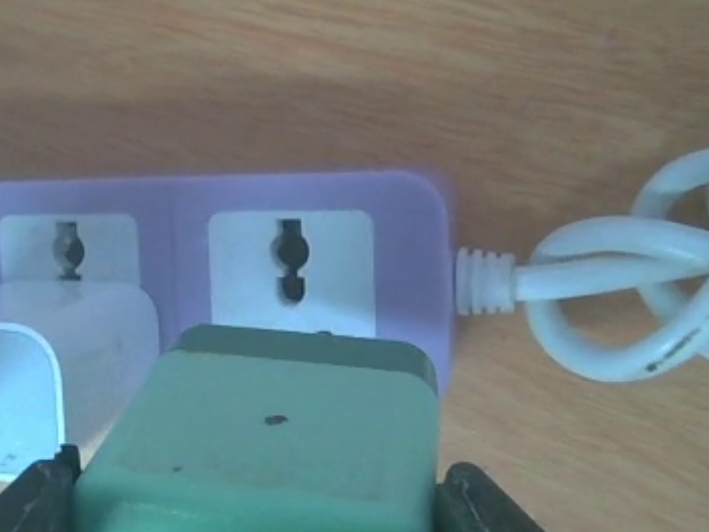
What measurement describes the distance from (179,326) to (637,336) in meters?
0.10

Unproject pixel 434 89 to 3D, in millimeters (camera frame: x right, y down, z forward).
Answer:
(17, -39, 177)

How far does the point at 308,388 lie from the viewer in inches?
4.04

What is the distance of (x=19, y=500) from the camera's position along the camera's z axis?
75mm

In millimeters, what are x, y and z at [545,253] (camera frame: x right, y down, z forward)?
(39, -3, 169)

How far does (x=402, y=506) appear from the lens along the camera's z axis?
0.08 metres

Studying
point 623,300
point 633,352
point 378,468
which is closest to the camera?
point 378,468

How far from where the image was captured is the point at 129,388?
0.475ft

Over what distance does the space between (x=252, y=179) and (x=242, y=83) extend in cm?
3.9

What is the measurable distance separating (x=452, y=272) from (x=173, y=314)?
5.7cm

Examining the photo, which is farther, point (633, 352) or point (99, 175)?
point (99, 175)

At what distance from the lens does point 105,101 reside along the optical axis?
19.0 centimetres

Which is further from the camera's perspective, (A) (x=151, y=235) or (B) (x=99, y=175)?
(B) (x=99, y=175)

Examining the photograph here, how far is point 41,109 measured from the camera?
7.58 inches

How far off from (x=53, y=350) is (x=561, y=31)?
0.12m

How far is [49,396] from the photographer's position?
0.406 ft

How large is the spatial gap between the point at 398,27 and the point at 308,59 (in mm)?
22

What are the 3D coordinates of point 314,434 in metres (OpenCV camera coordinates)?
(-0.005, 0.019, 0.093)

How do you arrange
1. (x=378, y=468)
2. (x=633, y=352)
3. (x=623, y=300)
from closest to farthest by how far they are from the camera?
(x=378, y=468)
(x=633, y=352)
(x=623, y=300)

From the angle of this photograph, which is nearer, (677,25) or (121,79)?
(677,25)

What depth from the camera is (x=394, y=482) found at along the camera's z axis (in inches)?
3.37

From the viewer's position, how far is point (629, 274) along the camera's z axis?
0.16m

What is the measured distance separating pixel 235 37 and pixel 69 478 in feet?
0.41
